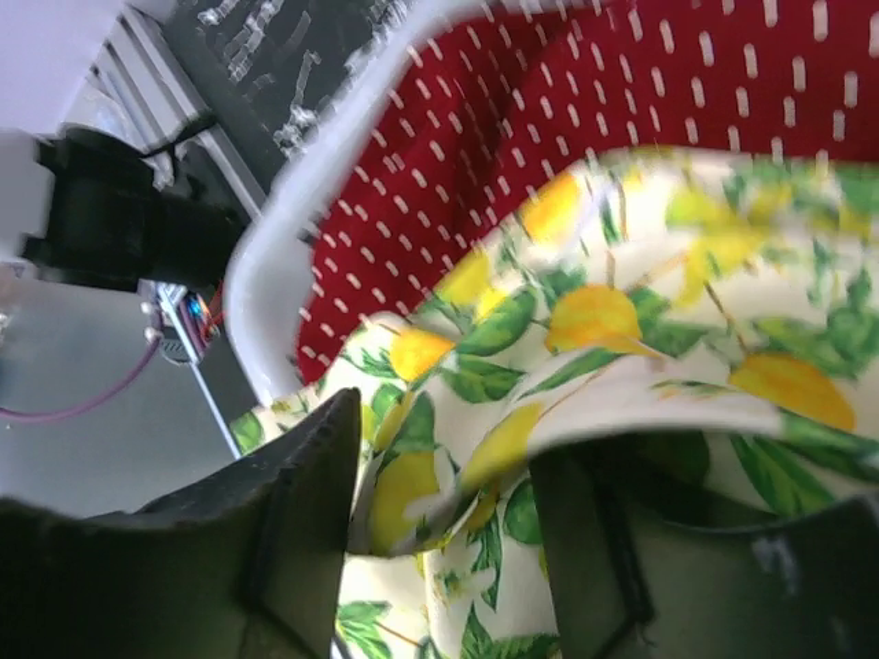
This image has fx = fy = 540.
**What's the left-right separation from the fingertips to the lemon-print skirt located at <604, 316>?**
Right by 0.04 m

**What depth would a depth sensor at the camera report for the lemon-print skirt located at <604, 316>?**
0.13 m

